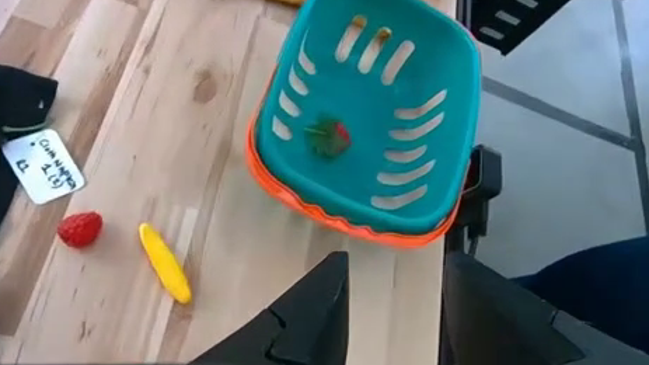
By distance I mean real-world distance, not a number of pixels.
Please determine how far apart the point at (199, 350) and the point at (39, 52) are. 26.4 cm
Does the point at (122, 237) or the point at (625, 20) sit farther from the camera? the point at (625, 20)
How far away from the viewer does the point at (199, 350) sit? 33.8 cm
